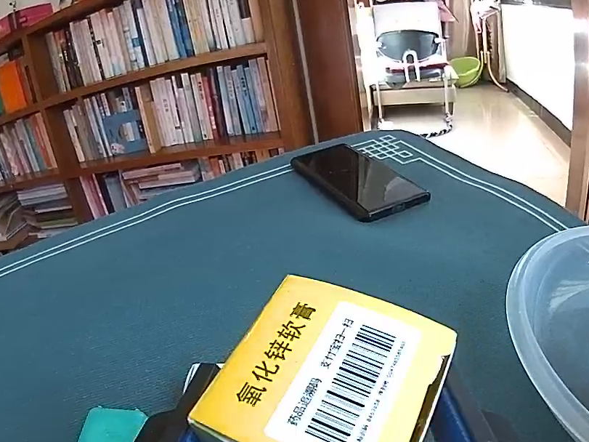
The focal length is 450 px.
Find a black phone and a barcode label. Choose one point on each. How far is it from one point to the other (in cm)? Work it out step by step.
Black phone: pixel (352, 178), depth ~ 44.4 cm
Barcode label: pixel (332, 414), depth ~ 8.2 cm
Offset in the image plane ~ 11.4 cm
Depth offset = 44.4 - 8.2 = 36.2 cm
Straight-line distance = sqrt(offset in the image plane**2 + depth offset**2) = sqrt(11.4**2 + 36.2**2) = 38.0 cm
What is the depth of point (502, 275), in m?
0.298
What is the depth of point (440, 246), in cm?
33.9
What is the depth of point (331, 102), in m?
1.280
